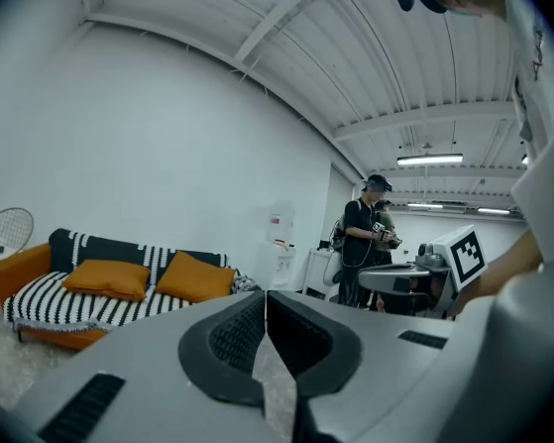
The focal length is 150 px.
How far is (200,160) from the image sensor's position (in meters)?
1.249

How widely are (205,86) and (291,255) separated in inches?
83.03

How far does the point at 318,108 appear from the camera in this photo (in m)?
2.043

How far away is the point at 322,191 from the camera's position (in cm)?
258.4

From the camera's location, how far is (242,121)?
4.901 feet

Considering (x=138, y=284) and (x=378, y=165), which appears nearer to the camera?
(x=138, y=284)

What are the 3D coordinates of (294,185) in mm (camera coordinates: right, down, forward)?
(259, -512, 2101)

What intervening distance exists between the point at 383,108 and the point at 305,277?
2.982m

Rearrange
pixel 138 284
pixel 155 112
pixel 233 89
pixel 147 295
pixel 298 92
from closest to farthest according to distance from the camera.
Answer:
pixel 138 284 < pixel 147 295 < pixel 155 112 < pixel 233 89 < pixel 298 92

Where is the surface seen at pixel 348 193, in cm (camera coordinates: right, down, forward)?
(190.4, -72.7, 376.1)

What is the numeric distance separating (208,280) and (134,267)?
1.864ft

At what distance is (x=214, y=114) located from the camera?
127.6 cm

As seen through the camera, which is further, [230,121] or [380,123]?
[380,123]

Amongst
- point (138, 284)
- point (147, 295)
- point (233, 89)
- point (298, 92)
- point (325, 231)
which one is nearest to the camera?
point (138, 284)

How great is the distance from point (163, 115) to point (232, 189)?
39.53 inches

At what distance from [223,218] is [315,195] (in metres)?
1.609

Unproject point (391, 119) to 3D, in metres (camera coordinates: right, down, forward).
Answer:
(1.766, -1.515, 1.682)

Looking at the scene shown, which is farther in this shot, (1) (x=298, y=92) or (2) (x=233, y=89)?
(1) (x=298, y=92)

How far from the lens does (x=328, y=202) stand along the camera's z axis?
3.044 meters

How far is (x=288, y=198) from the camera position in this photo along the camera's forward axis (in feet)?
6.678

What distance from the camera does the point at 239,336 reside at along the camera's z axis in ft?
0.222

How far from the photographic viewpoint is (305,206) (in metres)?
2.292

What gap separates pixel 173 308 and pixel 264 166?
65.19 inches
